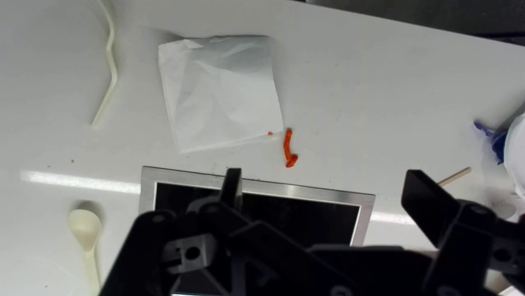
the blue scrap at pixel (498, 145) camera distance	37.0 centimetres.
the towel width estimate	12.2 centimetres.
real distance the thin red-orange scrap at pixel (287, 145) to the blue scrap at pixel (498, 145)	26.1 centimetres.
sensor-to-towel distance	33.3 centimetres.
